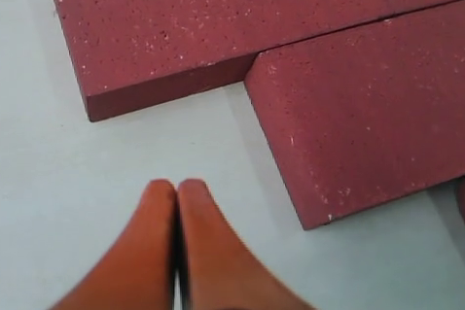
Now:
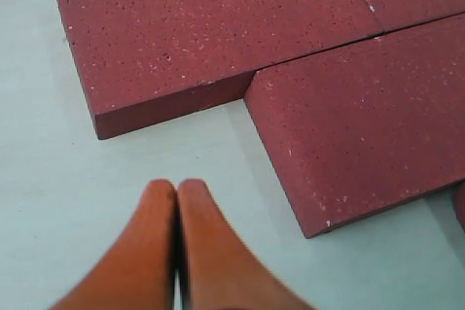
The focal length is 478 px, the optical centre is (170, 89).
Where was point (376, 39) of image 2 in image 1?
[386, 21]
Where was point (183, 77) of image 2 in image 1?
[181, 57]
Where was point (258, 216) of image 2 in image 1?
[255, 204]
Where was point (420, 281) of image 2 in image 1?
[419, 274]
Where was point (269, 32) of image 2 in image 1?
[274, 11]
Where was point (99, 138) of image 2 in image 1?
[91, 120]
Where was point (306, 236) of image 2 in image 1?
[305, 228]
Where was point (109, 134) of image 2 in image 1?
[101, 116]
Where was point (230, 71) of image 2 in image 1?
[231, 52]
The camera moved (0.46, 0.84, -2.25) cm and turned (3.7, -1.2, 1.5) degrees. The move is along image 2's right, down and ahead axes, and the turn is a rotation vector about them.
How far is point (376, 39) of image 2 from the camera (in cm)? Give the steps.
Same point in image 1: (386, 21)
Lens distortion: small
With the camera's turn undone = (386, 21) rotated by (-3.7, 1.2, -1.5) degrees = (395, 46)
Shift in x = 395 - 376 = 19 px
Pixels from centre = 395 - 170 = 225 px
Depth = (focal length * move right - pixels from centre * move ahead) / shift = (478 * 0.46 - 225 * (-2.25)) / 19 = (219.88 - (-506.25)) / 19 = 726.13 / 19 = 38.2 cm
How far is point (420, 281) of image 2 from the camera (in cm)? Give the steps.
Same point in image 1: (419, 274)
Lens distortion: small
With the camera's turn undone = (419, 274) rotated by (-3.7, 1.2, -1.5) degrees = (444, 306)
Shift in y = 306 - 281 = 25 px
Pixels from centre = 306 - 89 = 217 px
Depth = (focal length * move down - pixels from centre * move ahead) / shift = (478 * 0.84 - 217 * (-2.25)) / 25 = (401.52 - (-488.25)) / 25 = 889.77 / 25 = 35.6 cm
